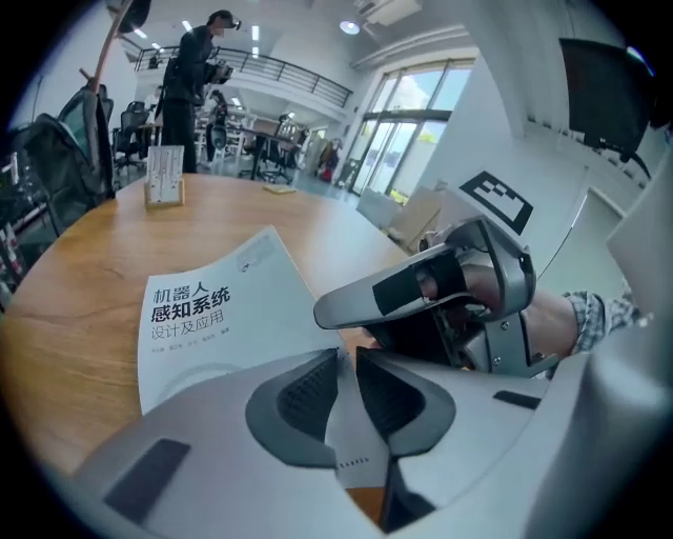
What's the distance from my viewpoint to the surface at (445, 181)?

214.9 cm.

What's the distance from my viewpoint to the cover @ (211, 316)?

13.9 cm.

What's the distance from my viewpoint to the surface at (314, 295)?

24.1 cm.

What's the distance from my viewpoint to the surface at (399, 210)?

257.8 cm.

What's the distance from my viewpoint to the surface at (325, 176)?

462.6 cm.

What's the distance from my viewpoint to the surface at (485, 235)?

9.1 cm.

